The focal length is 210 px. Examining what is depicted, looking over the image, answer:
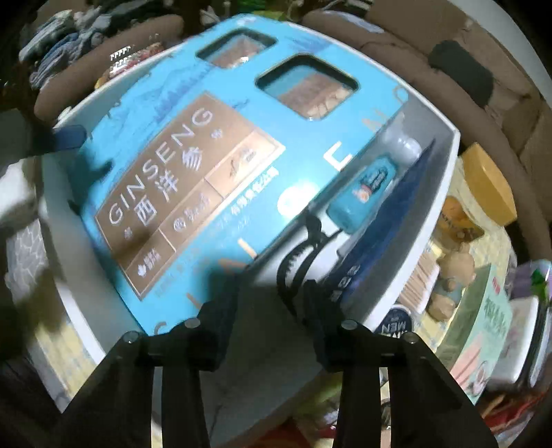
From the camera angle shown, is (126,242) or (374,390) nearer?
(374,390)

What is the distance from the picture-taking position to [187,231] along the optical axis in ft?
0.43

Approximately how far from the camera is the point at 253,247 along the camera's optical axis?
127mm

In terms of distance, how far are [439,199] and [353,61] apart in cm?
14.5

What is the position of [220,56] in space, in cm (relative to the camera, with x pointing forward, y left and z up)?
(15.8, 5.1, 17.4)

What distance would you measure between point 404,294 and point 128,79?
14.54 inches

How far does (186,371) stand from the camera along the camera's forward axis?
5.3 cm

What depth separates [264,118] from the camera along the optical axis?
0.14m

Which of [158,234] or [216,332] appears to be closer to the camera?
[216,332]

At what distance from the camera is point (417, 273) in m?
0.19

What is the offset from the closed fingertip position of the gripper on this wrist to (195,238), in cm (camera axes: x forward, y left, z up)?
(0.1, 5.0, 3.0)

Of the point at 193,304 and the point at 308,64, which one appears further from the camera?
the point at 308,64

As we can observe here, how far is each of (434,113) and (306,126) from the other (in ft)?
0.69

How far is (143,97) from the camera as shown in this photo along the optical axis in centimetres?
15.6

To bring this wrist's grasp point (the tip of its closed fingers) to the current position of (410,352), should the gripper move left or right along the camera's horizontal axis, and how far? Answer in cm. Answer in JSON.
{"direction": "right", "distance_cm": 5.1}

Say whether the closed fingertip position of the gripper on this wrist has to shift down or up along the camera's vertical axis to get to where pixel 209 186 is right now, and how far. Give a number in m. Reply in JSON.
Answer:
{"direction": "up", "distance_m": 0.064}

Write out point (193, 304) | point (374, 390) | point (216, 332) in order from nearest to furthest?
point (374, 390)
point (216, 332)
point (193, 304)

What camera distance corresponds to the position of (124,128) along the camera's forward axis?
15.2cm

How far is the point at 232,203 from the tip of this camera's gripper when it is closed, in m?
0.06

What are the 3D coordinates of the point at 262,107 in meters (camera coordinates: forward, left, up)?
(0.139, 0.006, 0.089)

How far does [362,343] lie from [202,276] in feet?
0.32

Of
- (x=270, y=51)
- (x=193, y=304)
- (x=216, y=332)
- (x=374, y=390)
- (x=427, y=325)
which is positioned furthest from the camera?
(x=427, y=325)

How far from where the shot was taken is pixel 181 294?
12.5 cm

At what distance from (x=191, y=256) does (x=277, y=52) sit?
192 millimetres

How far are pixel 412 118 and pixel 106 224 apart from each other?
36.7 centimetres

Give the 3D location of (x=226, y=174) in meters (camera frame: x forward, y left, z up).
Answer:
(0.134, 0.029, 0.036)

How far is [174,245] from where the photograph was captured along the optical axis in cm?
13.1
